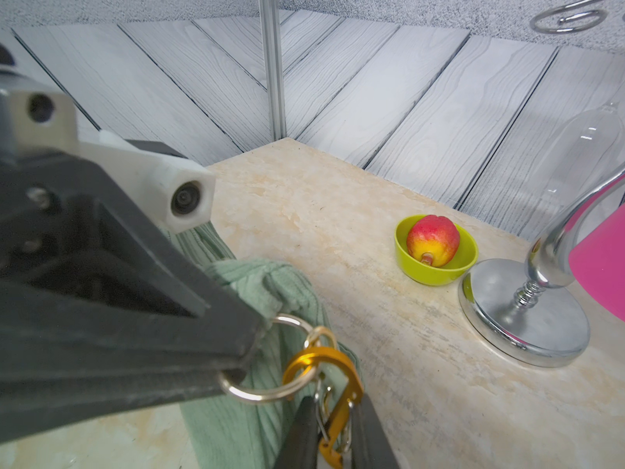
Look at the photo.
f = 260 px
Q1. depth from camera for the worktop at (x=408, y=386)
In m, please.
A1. 0.252 meters.

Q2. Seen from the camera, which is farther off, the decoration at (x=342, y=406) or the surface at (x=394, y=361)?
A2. The surface at (x=394, y=361).

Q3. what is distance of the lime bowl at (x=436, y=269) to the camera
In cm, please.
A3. 30.6 centimeters.

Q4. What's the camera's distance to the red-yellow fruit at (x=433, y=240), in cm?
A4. 32.2 centimeters.

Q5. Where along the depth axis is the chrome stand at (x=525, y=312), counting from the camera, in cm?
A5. 28.7 centimeters.

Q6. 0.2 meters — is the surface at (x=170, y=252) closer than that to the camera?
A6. Yes.

